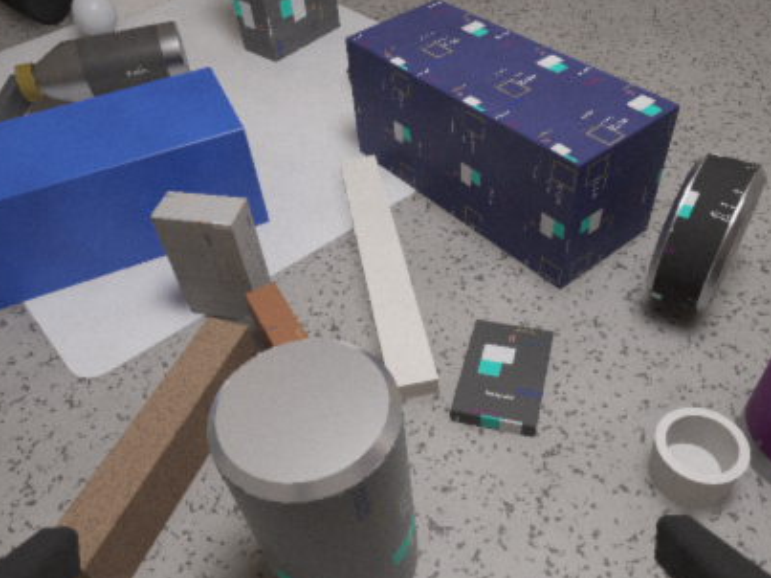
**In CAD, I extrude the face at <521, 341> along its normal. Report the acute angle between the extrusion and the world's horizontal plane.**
90°

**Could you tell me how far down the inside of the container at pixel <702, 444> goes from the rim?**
1 in

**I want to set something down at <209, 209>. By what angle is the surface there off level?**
0°

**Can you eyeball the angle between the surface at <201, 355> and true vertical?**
90°

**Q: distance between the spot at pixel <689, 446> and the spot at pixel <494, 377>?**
4 in

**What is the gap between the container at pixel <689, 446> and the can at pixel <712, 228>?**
3 in

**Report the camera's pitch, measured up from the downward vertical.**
46°

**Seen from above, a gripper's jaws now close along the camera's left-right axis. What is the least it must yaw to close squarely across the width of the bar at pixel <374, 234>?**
5°

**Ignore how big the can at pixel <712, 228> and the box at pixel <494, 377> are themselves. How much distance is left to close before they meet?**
2 in

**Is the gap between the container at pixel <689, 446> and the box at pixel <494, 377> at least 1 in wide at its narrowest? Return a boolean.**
true

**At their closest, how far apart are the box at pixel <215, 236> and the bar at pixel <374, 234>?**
2 in

